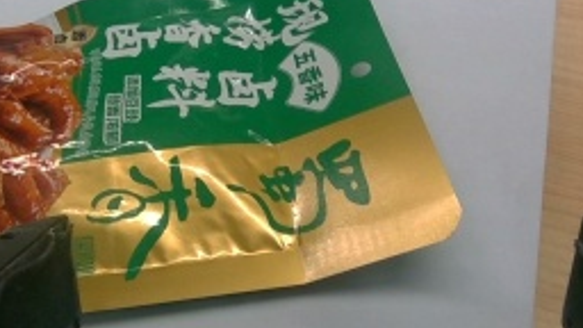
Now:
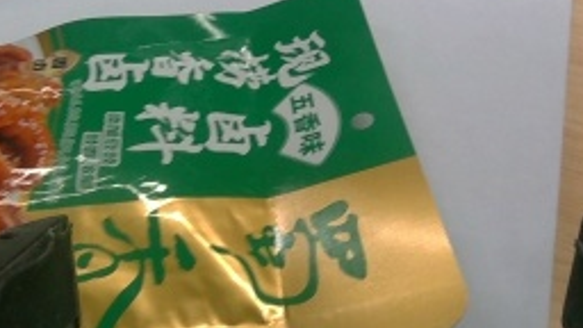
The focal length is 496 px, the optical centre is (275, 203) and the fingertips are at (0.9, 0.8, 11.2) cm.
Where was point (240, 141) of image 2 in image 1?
[249, 95]
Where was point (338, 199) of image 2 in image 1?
[341, 138]
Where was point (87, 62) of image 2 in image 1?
[104, 33]
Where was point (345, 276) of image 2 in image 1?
[350, 204]
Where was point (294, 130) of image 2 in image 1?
[299, 83]
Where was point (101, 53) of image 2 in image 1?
[116, 24]
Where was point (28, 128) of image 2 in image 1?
[55, 94]
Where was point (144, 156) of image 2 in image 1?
[163, 111]
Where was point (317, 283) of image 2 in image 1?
[326, 212]
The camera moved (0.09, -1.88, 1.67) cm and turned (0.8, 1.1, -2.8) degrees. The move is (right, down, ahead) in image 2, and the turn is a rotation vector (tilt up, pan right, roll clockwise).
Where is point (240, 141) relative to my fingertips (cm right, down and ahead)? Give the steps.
Same point in image 1: (249, 95)
Lens distortion: small
Without the rotation = (249, 95) rotated by (-0.8, -1.1, 2.8) degrees = (245, 101)
Disparity in y = 101 − 141 = -40 px
Pixels from centre = 101 − 203 = -102 px
Depth = (focal length × move down − pixels from centre × move ahead) ÷ disparity = (496 × (-1.88) − (-102) × 1.67) ÷ (-40) = (-932.48 − (-170.34)) ÷ (-40) = -762.14 ÷ (-40) = 19.1 cm
Right of the camera = (x − centre x) × depth ÷ focal length = (240 − 275) × 19.1 ÷ 496 = -1.3 cm
Down from the camera = (y − centre y) × depth ÷ focal length = (141 − 203) × 19.1 ÷ 496 = -2.4 cm
Offset = (right, down, depth) − fingertips = (-1.3, -2.4, 19.1) − (0.9, 0.8, 11.2) = (-2.2, -3.2, 7.9) cm
If I closed now, would that point be between the fingertips? no
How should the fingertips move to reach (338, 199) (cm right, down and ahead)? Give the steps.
Same point in image 1: (341, 138)
Lens distortion: small
Without the rotation = (341, 138) rotated by (-0.8, -1.1, 2.8) degrees = (334, 148)
Disparity in y = 148 − 199 = -51 px
Pixels from centre = 148 − 203 = -55 px
Depth = (focal length × move down − pixels from centre × move ahead) ÷ disparity = (496 × (-1.88) − (-55) × 1.67) ÷ (-51) = (-932.48 − (-91.85)) ÷ (-51) = -840.63 ÷ (-51) = 16.5 cm
Right of the camera = (x − centre x) × depth ÷ focal length = (338 − 275) × 16.5 ÷ 496 = 2.1 cm
Down from the camera = (y − centre y) × depth ÷ focal length = (199 − 203) × 16.5 ÷ 496 = -0.1 cm
Offset = (right, down, depth) − fingertips = (2.1, -0.1, 16.5) − (0.9, 0.8, 11.2) = (1.2, -0.9, 5.3) cm
If I closed now, would that point be between the fingertips? no
